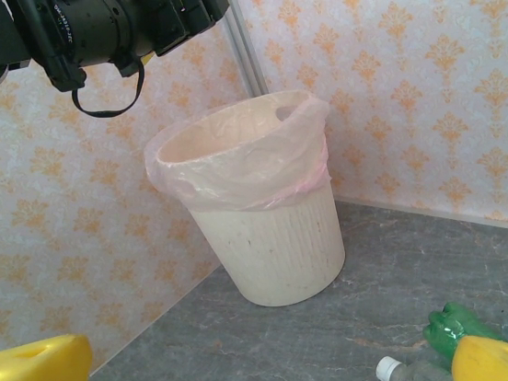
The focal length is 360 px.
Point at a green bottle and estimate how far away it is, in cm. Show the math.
Pixel: (451, 328)
Edges: (432, 346), (478, 319)
Size in the image = sqrt((478 - 432)^2 + (346 - 319)^2) = 53 px
Actual size ≈ 6.2 cm
Depth = focal length * actual size / size in the image = 360 * 6.2 / 53 = 42.1 cm
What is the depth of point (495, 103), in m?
0.546
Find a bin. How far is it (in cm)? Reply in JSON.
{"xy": [269, 239], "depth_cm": 53.6}
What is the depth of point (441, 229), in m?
0.650
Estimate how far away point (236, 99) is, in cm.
84.5
